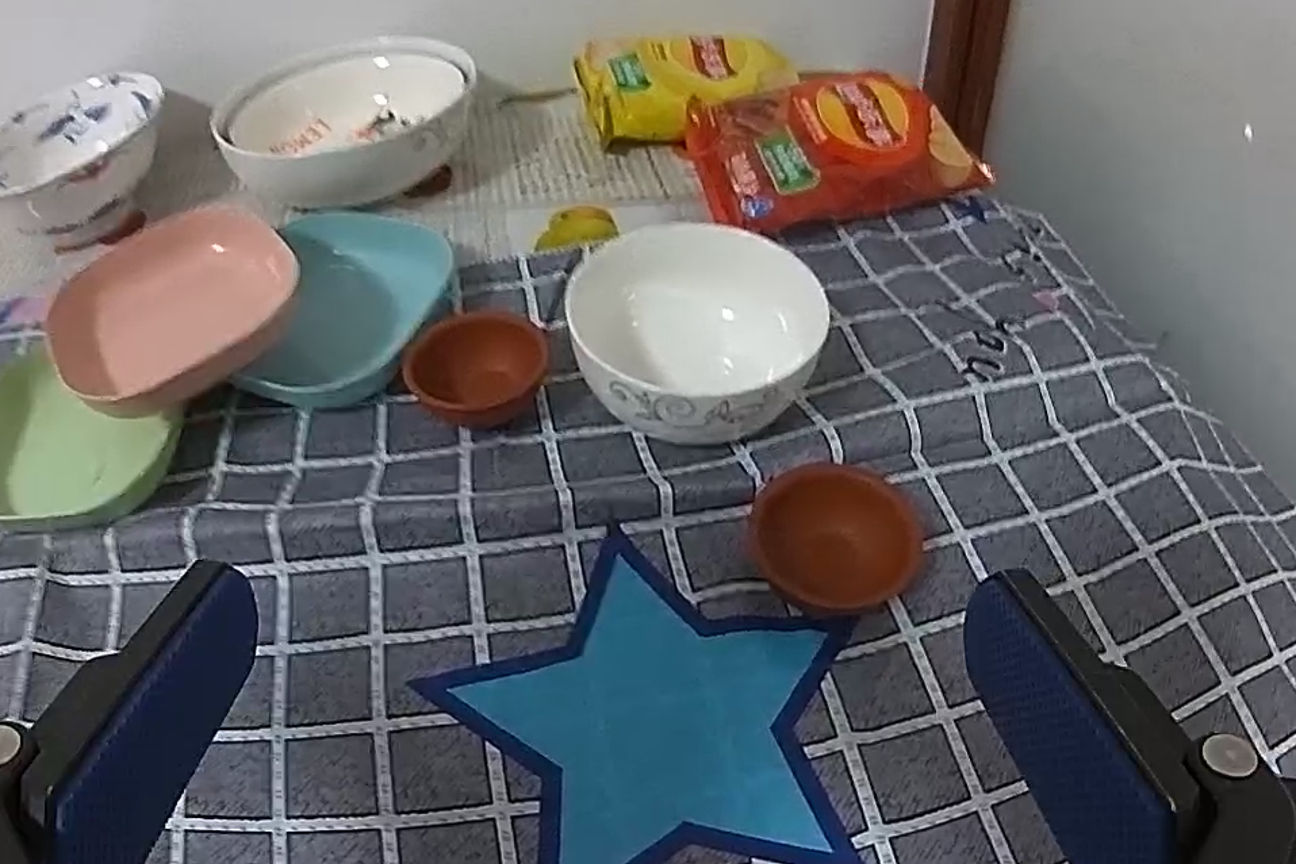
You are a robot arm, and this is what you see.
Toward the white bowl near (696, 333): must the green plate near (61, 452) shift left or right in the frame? right
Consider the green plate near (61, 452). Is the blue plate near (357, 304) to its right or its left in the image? right
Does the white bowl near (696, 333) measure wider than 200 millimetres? no
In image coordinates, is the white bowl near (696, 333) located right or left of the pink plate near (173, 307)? right
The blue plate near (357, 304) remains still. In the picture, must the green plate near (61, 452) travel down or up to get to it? up
